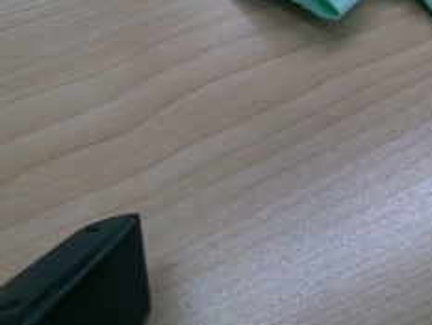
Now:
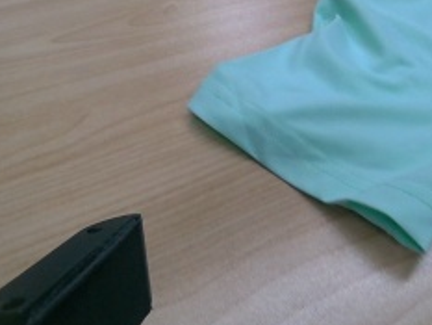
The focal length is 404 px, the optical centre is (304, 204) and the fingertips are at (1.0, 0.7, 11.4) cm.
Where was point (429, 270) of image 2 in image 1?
[349, 50]
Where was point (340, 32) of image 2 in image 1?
out of view
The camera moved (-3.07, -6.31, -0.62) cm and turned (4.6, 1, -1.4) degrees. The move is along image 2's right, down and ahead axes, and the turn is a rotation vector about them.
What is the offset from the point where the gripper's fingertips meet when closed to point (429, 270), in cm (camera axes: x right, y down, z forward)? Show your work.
Same point in image 1: (349, 50)
Lens distortion: small
Without the rotation = (349, 50) rotated by (-4.6, -1, 1.4) degrees = (344, 87)
Disparity in y = 87 - 270 = -183 px
Pixels from centre = 87 - 204 = -117 px
Depth = (focal length · move down - pixels from centre · move ahead) / disparity = (404 · (-6.31) - (-117) · (-0.62)) / (-183) = (-2549.24 - 72.54) / (-183) = -2621.78 / (-183) = 14.3 cm
Right of the camera = (x - centre x) · depth / focal length = (429 - 304) · 14.3 / 404 = 4.4 cm
Down from the camera = (y - centre y) · depth / focal length = (270 - 204) · 14.3 / 404 = 2.3 cm
From the fingertips = (right, down, depth) - fingertips = (4.4, 2.3, 14.3) - (1.0, 0.7, 11.4) = (3.4, 1.6, 2.9) cm
Would closing now pinch that exact spot? no
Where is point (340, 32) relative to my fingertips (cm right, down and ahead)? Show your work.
Same point in image 1: out of view, so can't triangulate
Depth by eye ≈ 20.6 cm
Right of the camera = (x - centre x) · depth / focal length = (340 - 304) · 20.6 / 404 = 1.8 cm
Down from the camera = (y - centre y) · depth / focal length = (32 - 204) · 20.6 / 404 = -8.8 cm
From the fingertips = (right, down, depth) - fingertips = (1.8, -8.8, 20.6) - (1.0, 0.7, 11.4) = (0.8, -9.5, 9.2) cm
Would closing now pinch that exact spot? no
